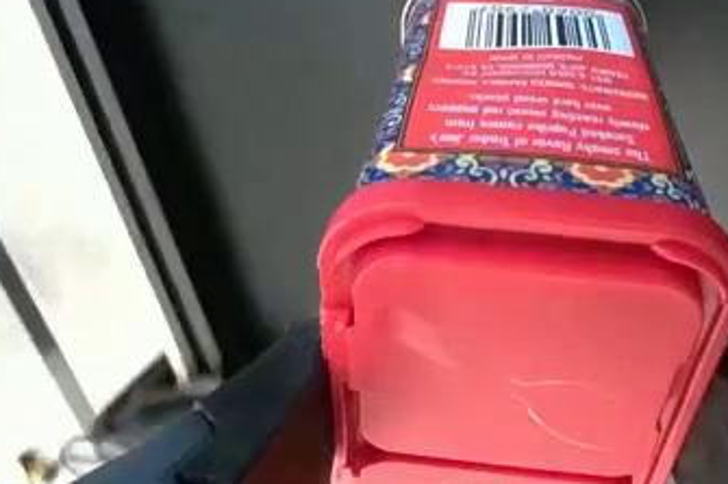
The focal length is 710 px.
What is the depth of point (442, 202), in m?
0.073
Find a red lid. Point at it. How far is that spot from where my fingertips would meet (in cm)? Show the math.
Where the fingertips would meet: at (495, 355), depth ≈ 11.0 cm
Red lid: at (533, 309), depth ≈ 7.5 cm
Ahead = object depth - fingertip depth = 7.5 - 11.0 = -3.5 cm
Right of the fingertips ≈ 0.1 cm
Down from the fingertips ≈ -1.1 cm
Straight-line distance = √(ahead² + right² + down²) = √((-3.5)² + 0.1² + (-1.1)²) = 3.7 cm
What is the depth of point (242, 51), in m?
0.228
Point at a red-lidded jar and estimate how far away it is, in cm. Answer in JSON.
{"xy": [526, 259], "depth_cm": 7.3}
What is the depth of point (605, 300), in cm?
7.3
